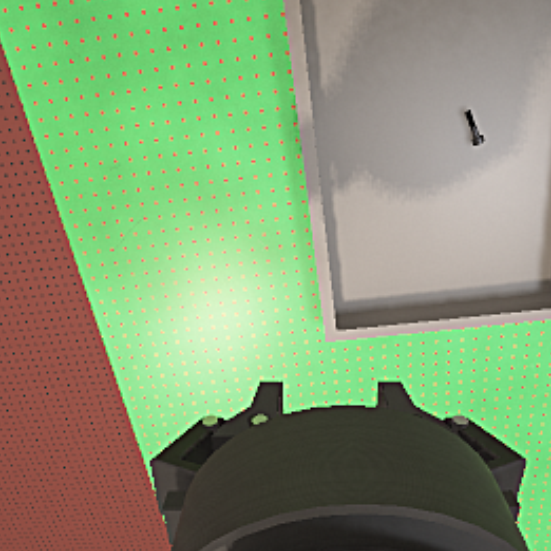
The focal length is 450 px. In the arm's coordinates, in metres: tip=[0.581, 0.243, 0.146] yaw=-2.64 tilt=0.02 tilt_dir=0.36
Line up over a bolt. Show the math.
Bolt: at (473, 129)
Spot straight below the gripper: (323, 294)
Error right in the image ≈ 0.073 m
Error up in the image ≈ 0.084 m
Image right, in the arm's axes = (cos(yaw), sin(yaw)) = (cos(-2.64), sin(-2.64)) = (-0.877, -0.481)
Image up, in the arm's axes = (-sin(yaw), cos(yaw)) = (0.481, -0.877)
Move = error right × image right + error up × image up = 0.073 × (-0.877, -0.481) + 0.084 × (0.481, -0.877) = (-0.024, -0.109) m
New position = tip + move = (0.581, 0.243) + (-0.024, -0.109) = (0.557, 0.134) m
Length of the move = √((-0.024)² + (-0.109)²) = 0.112 m
Lined up before the move (within 0.02 m)? 0.112 ≥ 0.02, so no
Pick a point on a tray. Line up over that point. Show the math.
Tray: at (431, 51)
Spot straight below the gripper: (323, 294)
Error right in the image ≈ 0.049 m
Error up in the image ≈ 0.119 m
Image right, in the arm's axes = (cos(yaw), sin(yaw)) = (cos(-2.64), sin(-2.64)) = (-0.877, -0.481)
Image up, in the arm's axes = (-sin(yaw), cos(yaw)) = (0.481, -0.877)
Move = error right × image right + error up × image up = 0.049 × (-0.877, -0.481) + 0.119 × (0.481, -0.877) = (0.014, -0.128) m
New position = tip + move = (0.581, 0.243) + (0.014, -0.128) = (0.595, 0.115) m
Length of the move = √(0.014² + (-0.128)²) = 0.129 m
Lined up before the move (within 0.02 m)? 0.129 ≥ 0.02, so no
